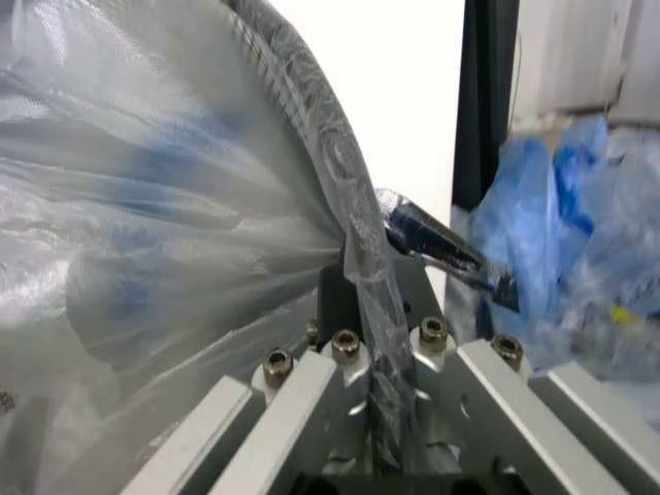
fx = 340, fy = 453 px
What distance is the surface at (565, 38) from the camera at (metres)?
approximately 2.3 m

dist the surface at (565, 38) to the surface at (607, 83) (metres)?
approximately 0.4 m

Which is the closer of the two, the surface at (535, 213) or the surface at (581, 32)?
the surface at (535, 213)

